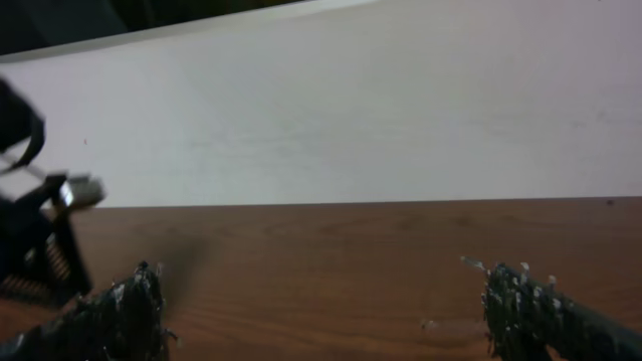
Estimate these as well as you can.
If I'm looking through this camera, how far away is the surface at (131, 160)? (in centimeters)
approx. 72.0 cm

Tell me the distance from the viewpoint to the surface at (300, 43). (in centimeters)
approx. 55.9 cm

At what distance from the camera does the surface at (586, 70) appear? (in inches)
approx. 19.3 in

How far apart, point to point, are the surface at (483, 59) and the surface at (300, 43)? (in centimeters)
approx. 29.9 cm

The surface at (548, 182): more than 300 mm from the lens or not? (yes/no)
yes

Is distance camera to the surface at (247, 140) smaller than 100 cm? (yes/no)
yes

